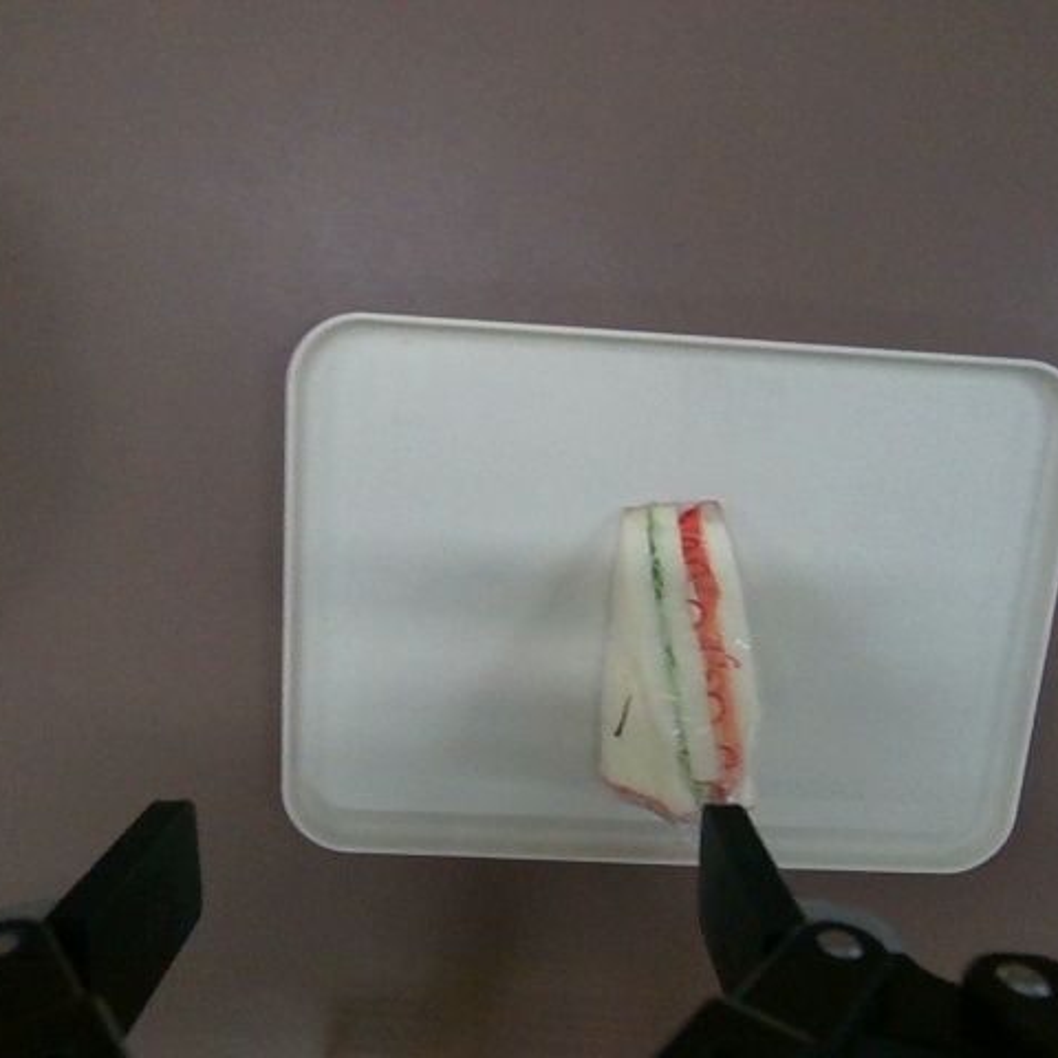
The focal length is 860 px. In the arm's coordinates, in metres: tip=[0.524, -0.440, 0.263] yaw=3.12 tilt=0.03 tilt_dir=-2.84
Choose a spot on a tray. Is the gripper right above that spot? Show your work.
Tray: pixel (448, 554)
Going straight down, the gripper lands at: (478, 564)
Error right in the image: about -0.014 m
Error up in the image: about 0.006 m
Image right, in the arm's axes = (cos(yaw), sin(yaw)) = (cos(3.12), sin(3.12)) = (-1.000, 0.022)
Image up, in the arm's axes = (-sin(yaw), cos(yaw)) = (-0.022, -1.000)
Move = error right * image right + error up * image up = -0.014 * (-1.000, 0.022) + 0.006 * (-0.022, -1.000) = (0.014, -0.006) m
Target = tip + move = (0.524, -0.440) + (0.014, -0.006) = (0.538, -0.446) m
Length of the move = sqrt(0.014^2 + (-0.006)^2) = 0.015 m
Lined up (within 0.02 m)? 0.015 < 0.02, so yes
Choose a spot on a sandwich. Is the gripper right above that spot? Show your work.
Sandwich: pixel (682, 662)
Going straight down, the gripper lands at: (478, 564)
Error right in the image: about 0.090 m
Error up in the image: about -0.035 m
Image right, in the arm's axes = (cos(yaw), sin(yaw)) = (cos(3.12), sin(3.12)) = (-1.000, 0.022)
Image up, in the arm's axes = (-sin(yaw), cos(yaw)) = (-0.022, -1.000)
Move = error right * image right + error up * image up = 0.090 * (-1.000, 0.022) + (-0.035) * (-0.022, -1.000) = (-0.089, 0.037) m
Target = tip + move = (0.524, -0.440) + (-0.089, 0.037) = (0.435, -0.403) m
Length of the move = sqrt((-0.089)^2 + 0.037^2) = 0.096 m
Lined up (within 0.02 m)? 0.096 >= 0.02, so no
